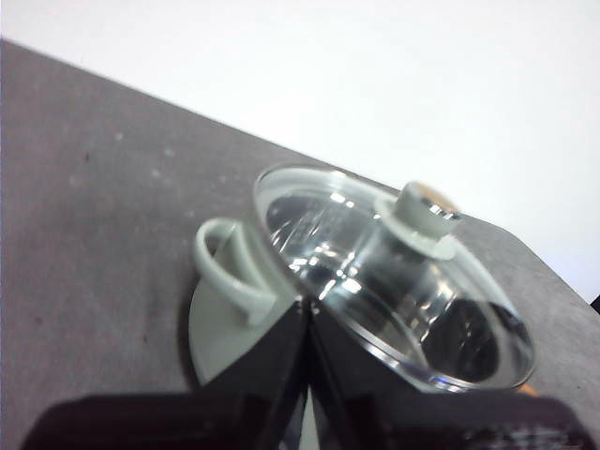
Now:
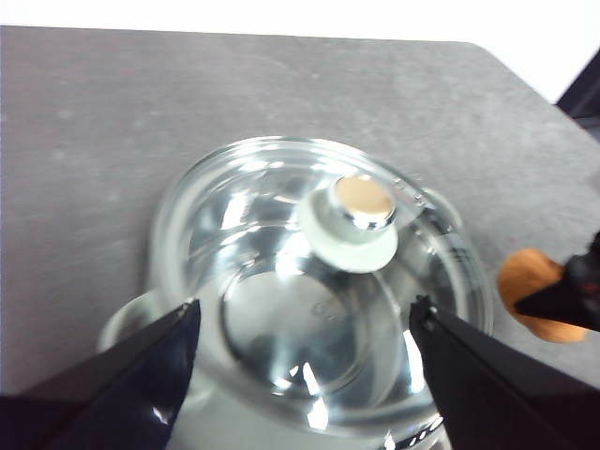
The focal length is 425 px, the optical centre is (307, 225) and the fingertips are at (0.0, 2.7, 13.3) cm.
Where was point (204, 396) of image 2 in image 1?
[272, 298]
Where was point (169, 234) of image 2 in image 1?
[264, 194]
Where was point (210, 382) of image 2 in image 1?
[283, 286]
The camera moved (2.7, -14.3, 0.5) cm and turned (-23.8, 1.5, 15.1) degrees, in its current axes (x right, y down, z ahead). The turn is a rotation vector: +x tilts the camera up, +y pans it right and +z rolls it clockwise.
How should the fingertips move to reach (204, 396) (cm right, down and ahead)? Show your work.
In image 1: (272, 298)
Lens distortion: small
Without the rotation = (272, 298) rotated by (23.8, -1.5, -15.1) degrees = (257, 129)
Disparity in y = 129 - 396 = -267 px
Pixels from centre = 129 - 225 = -96 px
Depth = (focal length · move down - pixels from centre · move ahead) / disparity = (425 · (-14.3) - (-96) · 0.5) / (-267) = (-6077.5 - (-48)) / (-267) = -6029.5 / (-267) = 22.6 cm
Right of the camera = (x - centre x) · depth / focal length = (204 - 307) · 22.6 / 425 = -5.5 cm
Down from the camera = (y - centre y) · depth / focal length = (396 - 225) · 22.6 / 425 = 9.1 cm
Offset = (right, down, depth) - fingertips = (-5.5, 9.1, 22.6) - (0.0, 2.7, 13.3) = (-5.5, 6.4, 9.3) cm
Would closing now pinch that exact spot? no
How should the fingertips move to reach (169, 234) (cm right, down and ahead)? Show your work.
In image 1: (264, 194)
Lens distortion: small
Without the rotation = (264, 194) rotated by (23.8, -1.5, -15.1) degrees = (214, 18)
Disparity in y = 18 - 234 = -216 px
Pixels from centre = 18 - 225 = -207 px
Depth = (focal length · move down - pixels from centre · move ahead) / disparity = (425 · (-14.3) - (-207) · 0.5) / (-216) = (-6077.5 - (-103.5)) / (-216) = -5974 / (-216) = 27.7 cm
Right of the camera = (x - centre x) · depth / focal length = (169 - 307) · 27.7 / 425 = -9.0 cm
Down from the camera = (y - centre y) · depth / focal length = (234 - 225) · 27.7 / 425 = 0.6 cm
Offset = (right, down, depth) - fingertips = (-9.0, 0.6, 27.7) - (0.0, 2.7, 13.3) = (-9.0, -2.1, 14.4) cm
Would closing now pinch that exact spot? no
